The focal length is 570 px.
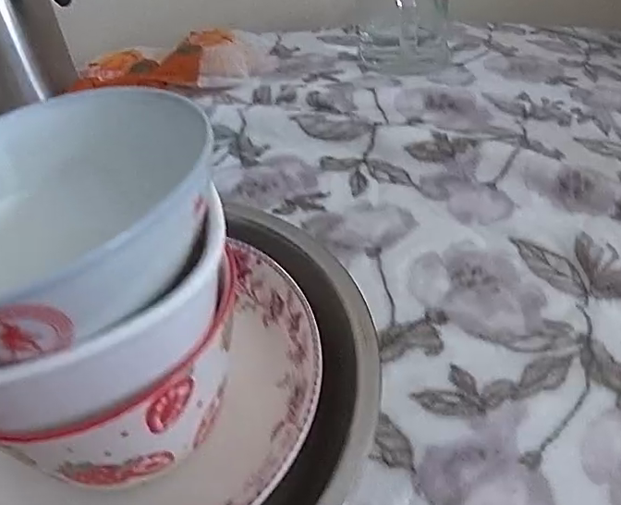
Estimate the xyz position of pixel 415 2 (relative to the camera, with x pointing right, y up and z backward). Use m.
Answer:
(0.084, 0.206, -0.425)

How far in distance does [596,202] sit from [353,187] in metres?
0.156

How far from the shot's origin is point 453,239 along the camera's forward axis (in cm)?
32.1

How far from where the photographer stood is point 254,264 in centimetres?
25.0

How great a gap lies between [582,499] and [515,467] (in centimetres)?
3.4

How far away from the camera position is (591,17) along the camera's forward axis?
0.583 metres

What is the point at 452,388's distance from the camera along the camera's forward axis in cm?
25.0

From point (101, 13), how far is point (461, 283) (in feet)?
1.703

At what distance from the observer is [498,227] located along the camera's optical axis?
12.76 inches

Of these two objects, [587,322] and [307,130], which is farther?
[307,130]

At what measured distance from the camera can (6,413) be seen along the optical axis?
0.133 meters

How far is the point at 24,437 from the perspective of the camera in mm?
140

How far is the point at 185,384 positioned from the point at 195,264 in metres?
0.035

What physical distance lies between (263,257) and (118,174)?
83 millimetres

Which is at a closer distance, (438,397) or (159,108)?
(159,108)

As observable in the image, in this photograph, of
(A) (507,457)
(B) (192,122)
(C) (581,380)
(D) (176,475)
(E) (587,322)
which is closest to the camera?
(B) (192,122)

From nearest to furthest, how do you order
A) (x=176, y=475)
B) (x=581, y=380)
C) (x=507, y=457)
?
(x=176, y=475)
(x=507, y=457)
(x=581, y=380)

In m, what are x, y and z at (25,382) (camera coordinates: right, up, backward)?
(-0.070, -0.029, -0.124)

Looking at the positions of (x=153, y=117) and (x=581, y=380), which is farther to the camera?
(x=581, y=380)

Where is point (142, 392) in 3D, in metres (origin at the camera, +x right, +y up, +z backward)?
(-0.047, -0.038, -0.149)

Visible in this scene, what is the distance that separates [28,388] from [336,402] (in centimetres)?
10.3

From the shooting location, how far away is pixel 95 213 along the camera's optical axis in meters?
0.177

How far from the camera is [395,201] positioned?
0.351 meters
